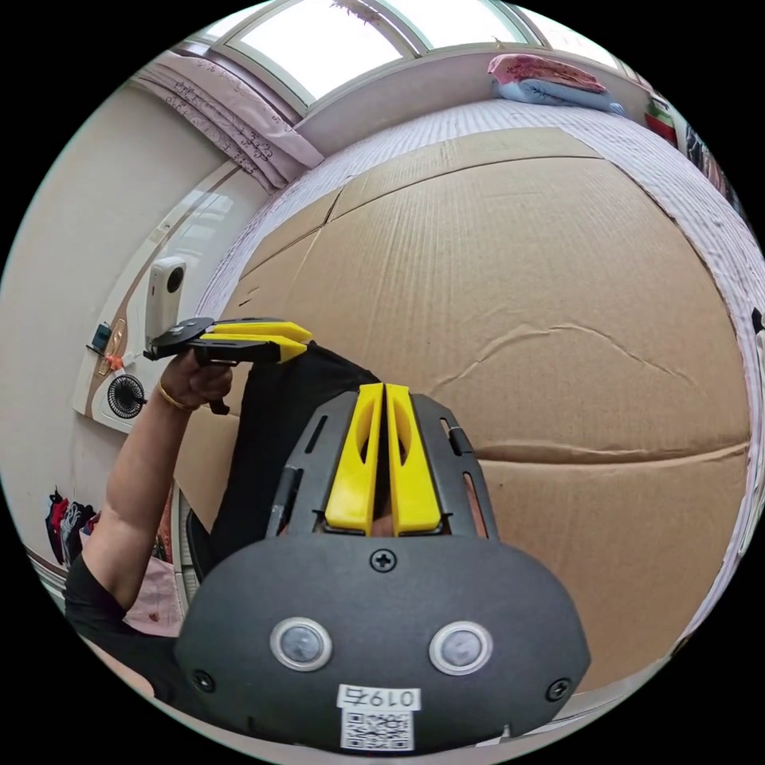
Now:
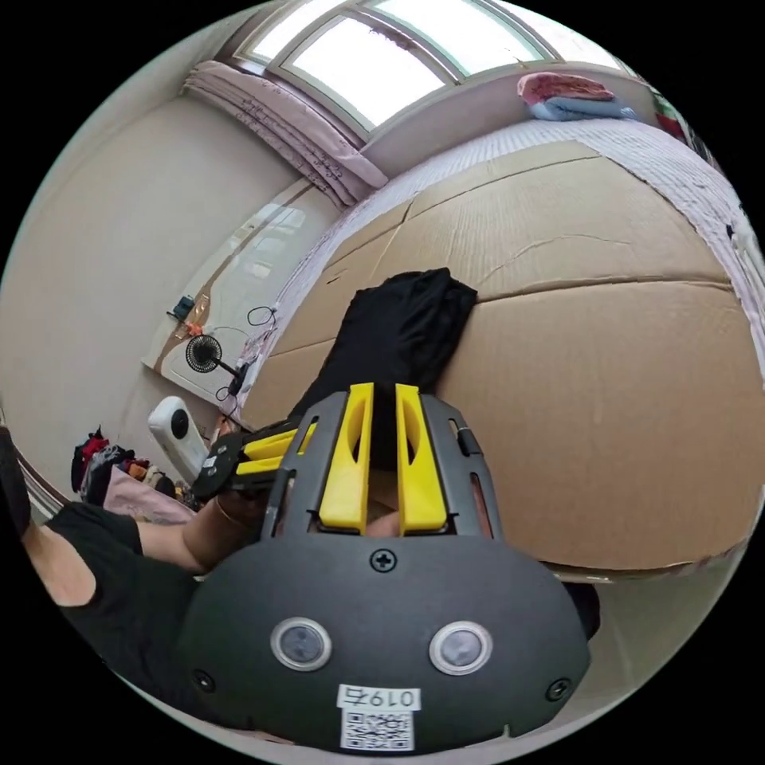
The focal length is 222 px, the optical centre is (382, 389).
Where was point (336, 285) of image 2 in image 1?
[248, 309]
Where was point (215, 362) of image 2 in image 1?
[139, 403]
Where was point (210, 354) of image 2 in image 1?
[132, 395]
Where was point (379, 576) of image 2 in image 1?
on the gripper
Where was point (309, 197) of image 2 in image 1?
[235, 181]
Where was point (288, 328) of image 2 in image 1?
hidden
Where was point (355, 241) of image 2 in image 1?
[275, 241]
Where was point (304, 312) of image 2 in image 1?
hidden
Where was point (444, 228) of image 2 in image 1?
[375, 249]
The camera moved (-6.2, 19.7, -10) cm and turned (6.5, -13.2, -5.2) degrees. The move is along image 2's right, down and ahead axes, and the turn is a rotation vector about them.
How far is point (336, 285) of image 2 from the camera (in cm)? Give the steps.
Match in image 1: (248, 309)
Lens distortion: too large to triangulate
Depth by eye ≈ 74.1 cm
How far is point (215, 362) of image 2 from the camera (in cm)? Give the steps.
Match in image 1: (139, 403)
Lens distortion: too large to triangulate
Depth by eye ≈ 100.2 cm
